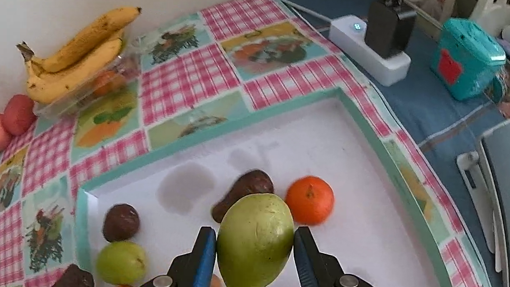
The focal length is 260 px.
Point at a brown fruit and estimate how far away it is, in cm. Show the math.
Pixel: (254, 181)
Endpoints: (211, 210), (269, 177)
Size in pixels = √((269 − 211)² + (210 − 177)²) = 67 px
True size ≈ 5.5 cm
Distance from the camera = focal length × true size / size in pixels = 260 × 5.5 / 67 = 21.3 cm
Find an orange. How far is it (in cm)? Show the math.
Pixel: (310, 197)
Endpoints: (301, 178), (321, 222)
Size in pixels = √((321 − 301)² + (222 − 178)²) = 48 px
True size ≈ 3.7 cm
Distance from the camera = focal length × true size / size in pixels = 260 × 3.7 / 48 = 20.0 cm
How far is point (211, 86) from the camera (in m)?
0.289
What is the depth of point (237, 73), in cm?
29.2
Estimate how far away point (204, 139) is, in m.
0.240
